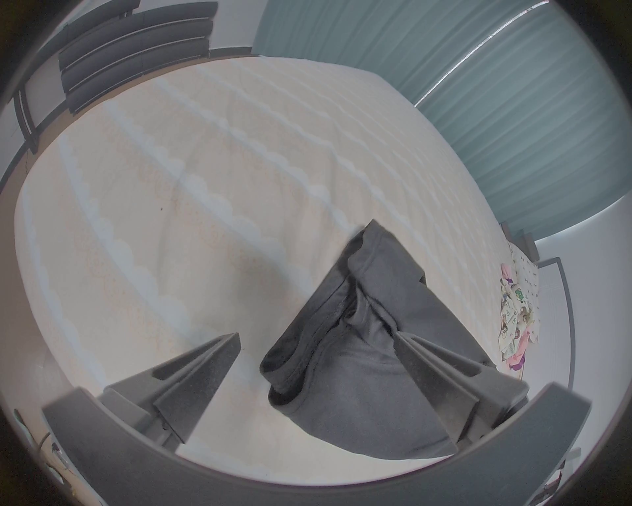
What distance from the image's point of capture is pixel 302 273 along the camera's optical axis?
13.5cm

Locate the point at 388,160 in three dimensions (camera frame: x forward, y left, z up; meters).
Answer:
(0.263, -0.128, 0.163)

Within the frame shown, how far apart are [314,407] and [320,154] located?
0.255m

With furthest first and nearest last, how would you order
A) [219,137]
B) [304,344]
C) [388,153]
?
[388,153], [219,137], [304,344]

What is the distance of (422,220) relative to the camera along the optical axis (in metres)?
0.249

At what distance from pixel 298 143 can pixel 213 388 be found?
23.1cm

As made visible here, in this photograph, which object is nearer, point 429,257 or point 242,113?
point 242,113

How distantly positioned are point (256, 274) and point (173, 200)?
0.088 meters

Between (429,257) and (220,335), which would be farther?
(429,257)

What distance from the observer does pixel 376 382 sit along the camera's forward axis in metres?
0.126

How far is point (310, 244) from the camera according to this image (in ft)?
0.480

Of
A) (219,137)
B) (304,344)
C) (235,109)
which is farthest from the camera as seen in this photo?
(235,109)

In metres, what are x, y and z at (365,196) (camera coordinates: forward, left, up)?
(0.199, -0.061, 0.069)

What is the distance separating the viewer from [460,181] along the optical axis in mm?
512

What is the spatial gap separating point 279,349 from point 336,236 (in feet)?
0.355

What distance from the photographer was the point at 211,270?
0.105m

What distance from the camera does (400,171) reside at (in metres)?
0.269

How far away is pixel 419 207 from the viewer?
10.16 inches

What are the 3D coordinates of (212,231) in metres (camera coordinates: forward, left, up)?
(0.113, 0.075, 0.016)

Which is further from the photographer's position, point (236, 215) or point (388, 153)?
point (388, 153)

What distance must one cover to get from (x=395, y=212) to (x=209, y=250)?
222 millimetres

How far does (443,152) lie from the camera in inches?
21.71

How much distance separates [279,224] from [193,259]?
2.81 inches
